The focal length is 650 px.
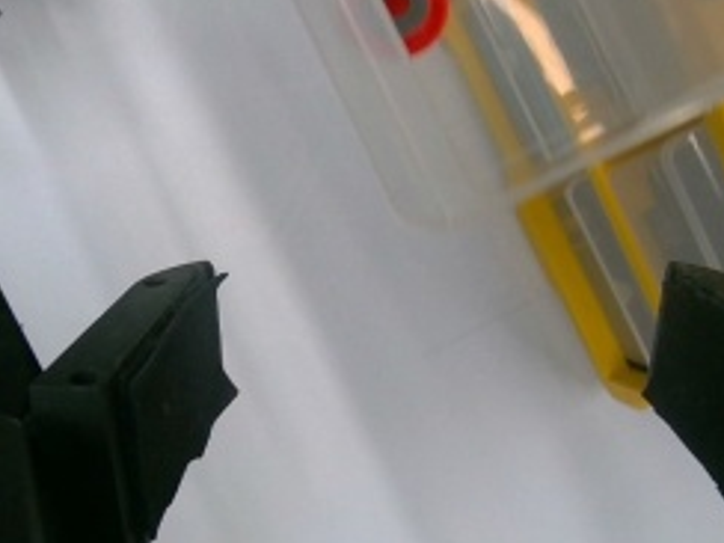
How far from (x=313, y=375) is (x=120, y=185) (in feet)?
0.535

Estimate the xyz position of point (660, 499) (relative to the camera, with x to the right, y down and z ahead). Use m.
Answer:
(0.192, 0.147, 0.401)

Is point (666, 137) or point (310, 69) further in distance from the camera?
point (310, 69)

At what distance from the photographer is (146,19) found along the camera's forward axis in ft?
1.285

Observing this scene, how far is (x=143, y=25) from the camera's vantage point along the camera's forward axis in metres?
0.392

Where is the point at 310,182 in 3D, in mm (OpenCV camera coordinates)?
(-31, -54, 396)

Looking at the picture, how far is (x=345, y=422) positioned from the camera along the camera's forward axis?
15.62 inches

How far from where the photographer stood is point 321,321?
39.6 cm

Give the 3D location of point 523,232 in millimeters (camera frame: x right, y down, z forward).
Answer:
(101, -24, 398)

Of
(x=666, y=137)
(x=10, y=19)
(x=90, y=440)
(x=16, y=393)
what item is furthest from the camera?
(x=16, y=393)

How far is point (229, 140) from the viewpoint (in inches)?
15.52

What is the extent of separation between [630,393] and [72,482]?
1.091 feet

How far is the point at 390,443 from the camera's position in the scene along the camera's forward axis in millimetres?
398

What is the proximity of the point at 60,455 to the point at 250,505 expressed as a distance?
1.143 feet

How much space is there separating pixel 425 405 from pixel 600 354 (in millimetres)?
110

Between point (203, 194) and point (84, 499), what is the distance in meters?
0.335

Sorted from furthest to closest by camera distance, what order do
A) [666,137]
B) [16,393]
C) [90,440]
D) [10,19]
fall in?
1. [16,393]
2. [10,19]
3. [666,137]
4. [90,440]

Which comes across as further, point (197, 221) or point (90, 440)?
point (197, 221)

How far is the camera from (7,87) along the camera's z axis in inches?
15.30

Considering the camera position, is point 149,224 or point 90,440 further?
point 149,224

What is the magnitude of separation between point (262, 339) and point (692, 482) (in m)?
0.289

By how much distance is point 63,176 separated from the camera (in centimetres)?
39.1

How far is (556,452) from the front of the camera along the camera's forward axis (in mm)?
400
